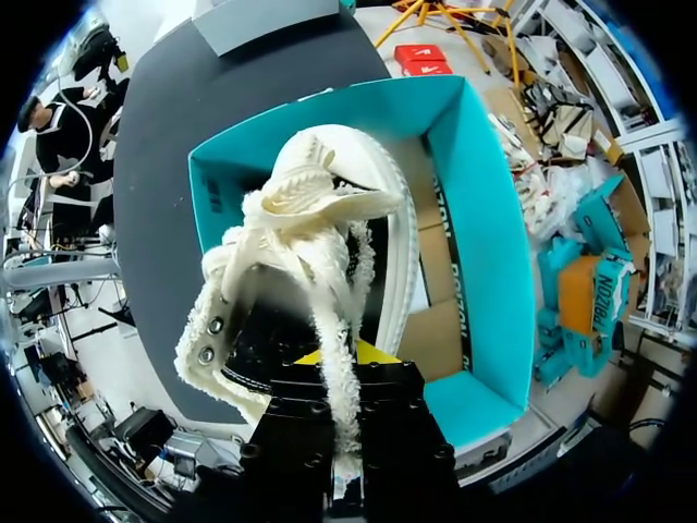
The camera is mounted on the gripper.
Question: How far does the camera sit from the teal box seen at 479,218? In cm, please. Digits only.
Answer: 22.8

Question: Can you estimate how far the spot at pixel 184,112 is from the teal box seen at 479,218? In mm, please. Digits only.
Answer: 558

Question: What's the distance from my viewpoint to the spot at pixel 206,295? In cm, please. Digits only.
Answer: 9.0

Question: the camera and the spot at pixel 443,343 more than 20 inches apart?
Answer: no

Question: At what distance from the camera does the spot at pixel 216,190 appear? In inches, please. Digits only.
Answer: 8.2

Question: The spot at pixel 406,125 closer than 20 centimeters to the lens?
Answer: no

